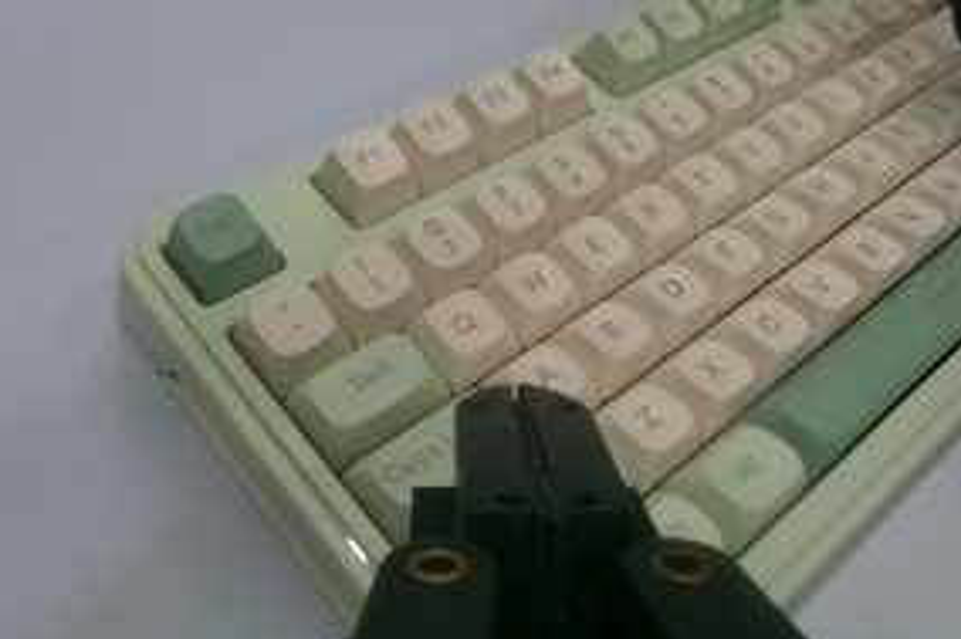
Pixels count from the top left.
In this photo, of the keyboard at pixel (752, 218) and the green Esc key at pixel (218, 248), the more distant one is the keyboard.
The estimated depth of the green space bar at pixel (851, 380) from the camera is 0.148m.
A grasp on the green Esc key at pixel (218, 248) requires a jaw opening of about 0.018m.
